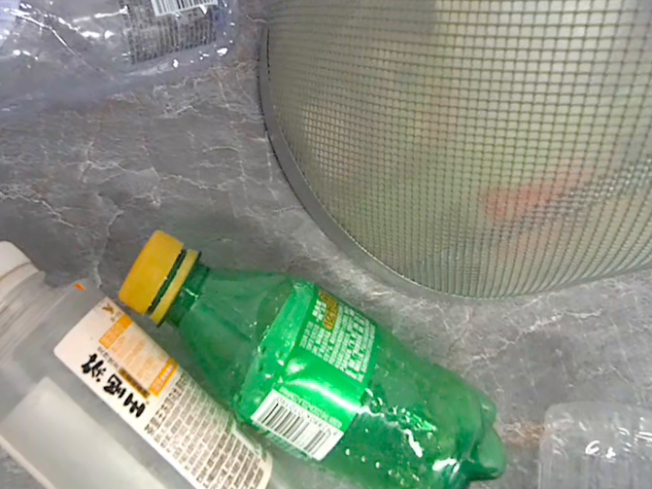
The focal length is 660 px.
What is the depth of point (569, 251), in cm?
23.7
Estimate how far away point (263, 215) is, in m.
0.319
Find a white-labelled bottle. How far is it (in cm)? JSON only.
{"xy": [102, 416], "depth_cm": 21.3}
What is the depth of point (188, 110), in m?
0.322
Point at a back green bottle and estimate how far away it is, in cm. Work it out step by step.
Pixel: (316, 376)
Edges: (134, 262), (481, 480)
Size in the image = sqrt((481 - 134)^2 + (480 - 262)^2) = 410 px
Physical size ≈ 15.4 cm
Depth = focal length * physical size / size in the image = 660 * 15.4 / 410 = 24.8 cm
